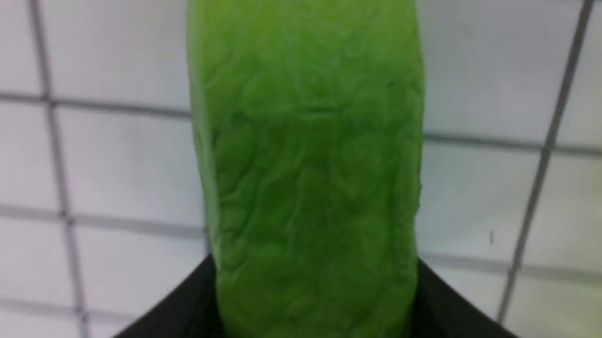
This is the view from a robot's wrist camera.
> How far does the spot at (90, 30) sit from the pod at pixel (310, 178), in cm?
I'd say 8.8 centimetres.
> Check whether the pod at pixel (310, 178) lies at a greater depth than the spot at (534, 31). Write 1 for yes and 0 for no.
0
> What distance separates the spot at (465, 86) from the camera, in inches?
Approximately 4.5 inches.
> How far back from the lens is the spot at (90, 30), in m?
It's 0.121 metres away.
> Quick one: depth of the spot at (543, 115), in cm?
Around 11.4 centimetres.
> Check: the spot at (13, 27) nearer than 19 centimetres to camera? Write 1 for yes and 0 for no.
1
